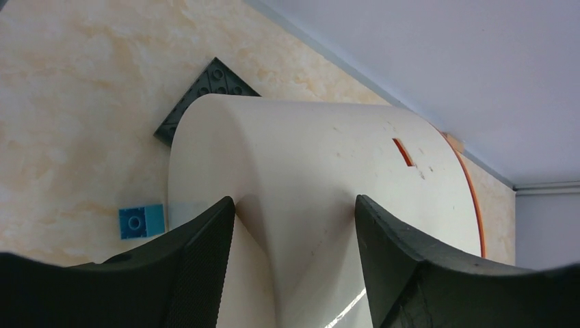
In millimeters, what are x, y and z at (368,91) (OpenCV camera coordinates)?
(138, -136, 550)

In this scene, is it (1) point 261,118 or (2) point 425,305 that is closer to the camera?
(2) point 425,305

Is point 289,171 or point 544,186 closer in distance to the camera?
point 289,171

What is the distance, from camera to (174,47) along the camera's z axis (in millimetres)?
358

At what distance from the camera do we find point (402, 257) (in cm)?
8.2

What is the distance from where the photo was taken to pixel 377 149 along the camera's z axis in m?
0.179

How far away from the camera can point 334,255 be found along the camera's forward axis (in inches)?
5.53

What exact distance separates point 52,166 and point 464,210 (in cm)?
35.7

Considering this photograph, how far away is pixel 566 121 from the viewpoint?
0.565 m

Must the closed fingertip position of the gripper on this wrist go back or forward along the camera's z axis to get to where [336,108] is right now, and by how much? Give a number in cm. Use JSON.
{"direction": "forward", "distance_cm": 4.2}

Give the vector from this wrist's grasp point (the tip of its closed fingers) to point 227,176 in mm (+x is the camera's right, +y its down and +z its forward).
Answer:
(-37, -12, 12)

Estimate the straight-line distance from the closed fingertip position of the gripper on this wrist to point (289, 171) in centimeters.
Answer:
1.7

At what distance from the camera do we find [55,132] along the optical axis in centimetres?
28.3

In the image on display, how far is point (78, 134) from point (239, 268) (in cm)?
25.3

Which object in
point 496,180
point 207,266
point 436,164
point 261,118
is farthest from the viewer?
point 496,180

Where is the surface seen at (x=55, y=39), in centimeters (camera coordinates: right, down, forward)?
(-24.0, -12.5, 29.3)

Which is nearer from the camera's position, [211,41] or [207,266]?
[207,266]

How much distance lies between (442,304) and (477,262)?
0.051ft

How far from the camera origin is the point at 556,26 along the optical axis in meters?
0.387

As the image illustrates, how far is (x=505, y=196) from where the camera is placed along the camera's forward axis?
820mm

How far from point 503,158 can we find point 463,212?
2.339ft

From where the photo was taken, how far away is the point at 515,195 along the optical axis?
2.812 feet

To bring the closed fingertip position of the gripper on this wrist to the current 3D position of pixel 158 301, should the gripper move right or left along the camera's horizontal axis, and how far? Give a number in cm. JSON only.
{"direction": "left", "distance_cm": 3.0}

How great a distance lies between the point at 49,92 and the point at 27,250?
149 mm

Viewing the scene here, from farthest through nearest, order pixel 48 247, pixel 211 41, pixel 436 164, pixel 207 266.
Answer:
pixel 211 41 > pixel 48 247 > pixel 436 164 > pixel 207 266

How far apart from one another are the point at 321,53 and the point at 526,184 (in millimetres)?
782

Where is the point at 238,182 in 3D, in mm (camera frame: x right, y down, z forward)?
(-29, 9, 150)
